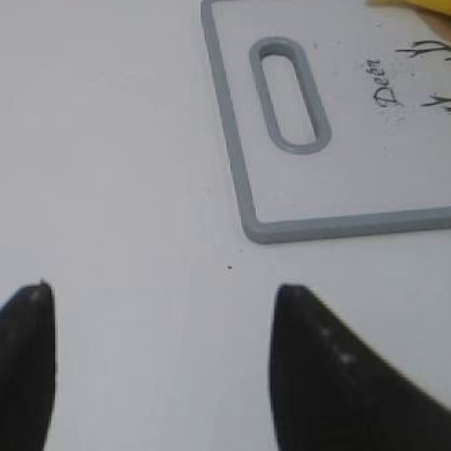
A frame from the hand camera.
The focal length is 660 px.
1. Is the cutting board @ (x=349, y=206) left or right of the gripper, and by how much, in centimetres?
right 11.7 cm
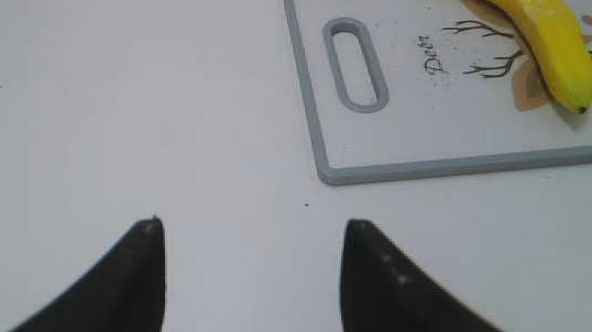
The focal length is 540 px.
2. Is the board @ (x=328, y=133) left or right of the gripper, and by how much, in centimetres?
right 6.3 cm
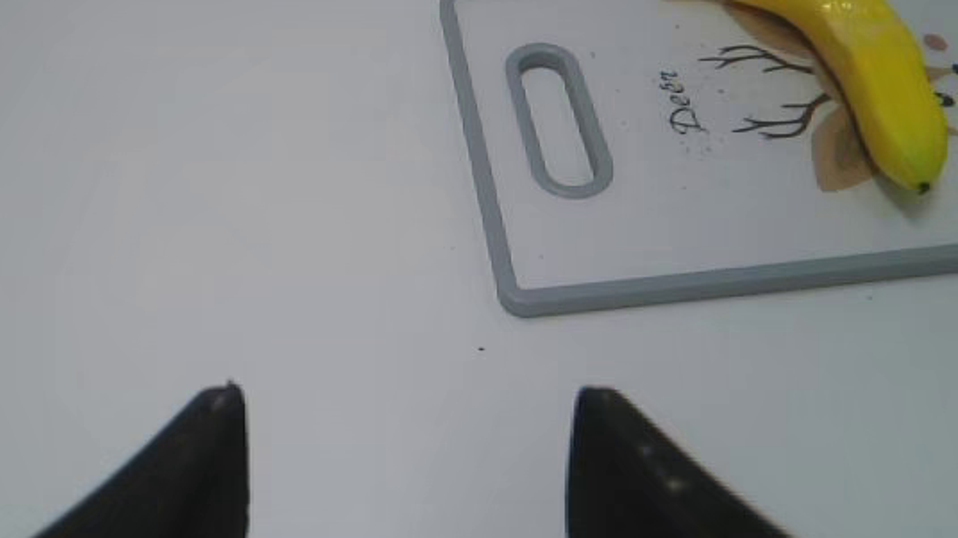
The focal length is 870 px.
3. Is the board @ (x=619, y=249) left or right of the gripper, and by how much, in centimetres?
right 10.2 cm
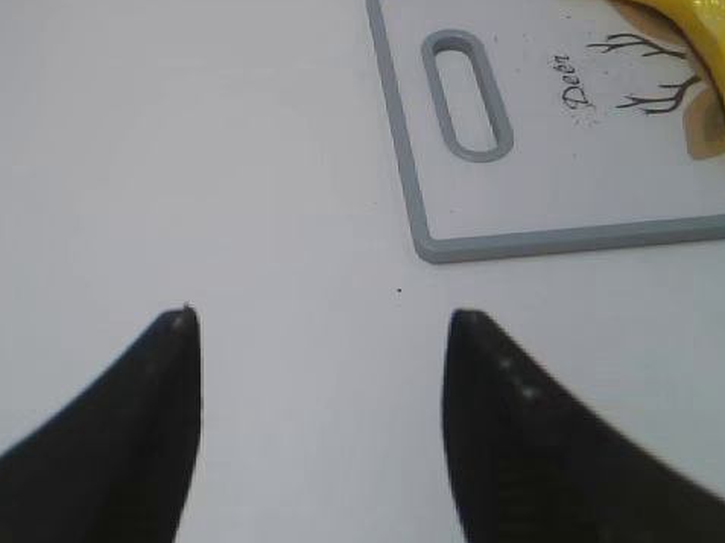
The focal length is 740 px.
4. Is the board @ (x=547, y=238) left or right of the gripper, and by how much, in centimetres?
right 12.2 cm
